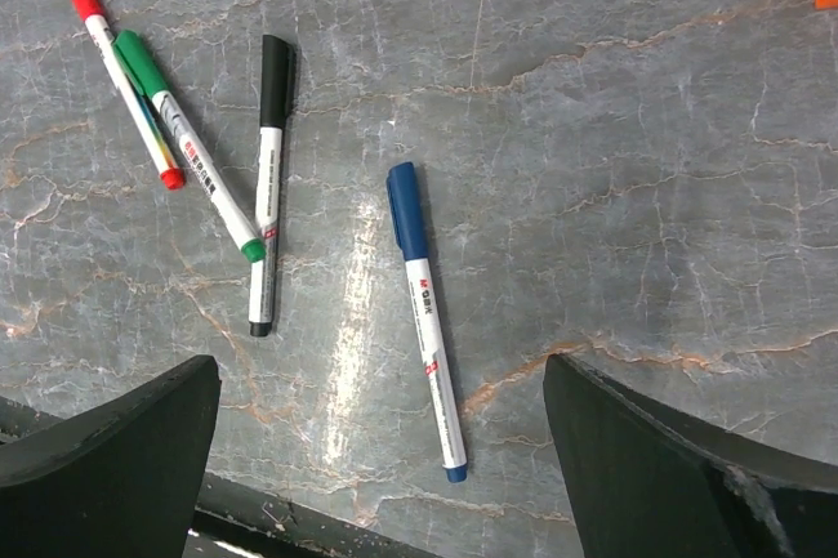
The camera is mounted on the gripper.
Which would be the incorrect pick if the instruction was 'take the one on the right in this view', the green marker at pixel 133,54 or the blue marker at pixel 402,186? the green marker
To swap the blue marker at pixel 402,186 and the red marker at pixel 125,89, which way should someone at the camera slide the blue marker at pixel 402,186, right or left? left
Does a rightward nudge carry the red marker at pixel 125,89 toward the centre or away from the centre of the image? toward the centre
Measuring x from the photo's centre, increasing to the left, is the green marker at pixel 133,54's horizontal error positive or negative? positive
